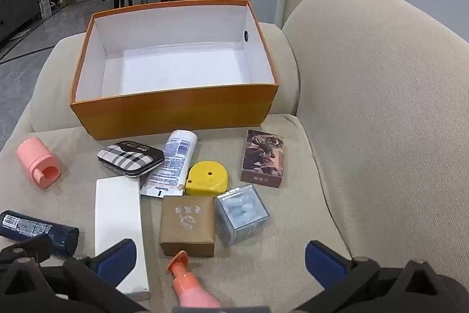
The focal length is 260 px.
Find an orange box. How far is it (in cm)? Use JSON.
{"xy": [166, 67], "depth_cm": 45.3}
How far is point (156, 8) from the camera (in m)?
0.39
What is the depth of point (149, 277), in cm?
27.3
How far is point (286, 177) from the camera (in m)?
0.37
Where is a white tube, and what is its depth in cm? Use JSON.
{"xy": [168, 178], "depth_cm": 32.4}
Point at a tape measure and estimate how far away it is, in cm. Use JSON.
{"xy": [207, 179], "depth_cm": 32.2}
